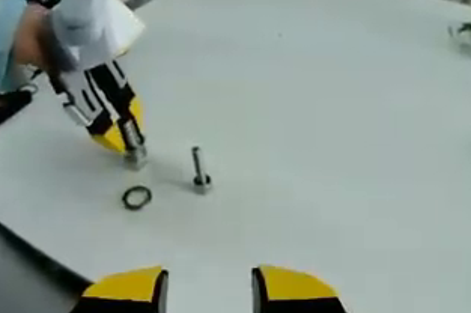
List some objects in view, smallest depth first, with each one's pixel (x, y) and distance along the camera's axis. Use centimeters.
1. metal bolt: [202, 182], 34.5 cm
2. metal bolt: [136, 155], 38.8 cm

